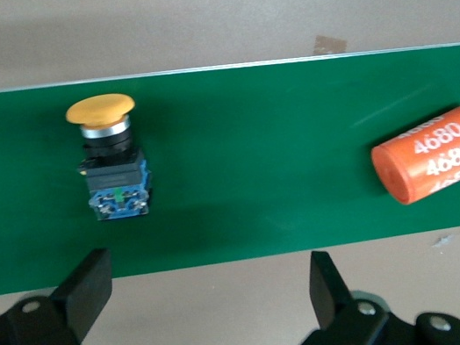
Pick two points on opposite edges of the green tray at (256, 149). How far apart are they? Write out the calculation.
Real size ≈ 14.6 cm
Edge pixels: (223, 69), (244, 258)
Size in pixels = sqrt((244 - 223)^2 + (258 - 69)^2) = 190 px
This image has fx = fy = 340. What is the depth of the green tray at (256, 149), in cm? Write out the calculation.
Distance = focal length * real size / size in pixels = 340 * 14.6 / 190 = 26.1 cm
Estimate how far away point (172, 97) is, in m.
0.230
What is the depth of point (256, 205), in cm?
25.7
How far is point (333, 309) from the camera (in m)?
0.115
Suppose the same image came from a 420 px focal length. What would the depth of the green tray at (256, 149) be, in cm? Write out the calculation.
Distance = focal length * real size / size in pixels = 420 * 14.6 / 190 = 32.3 cm
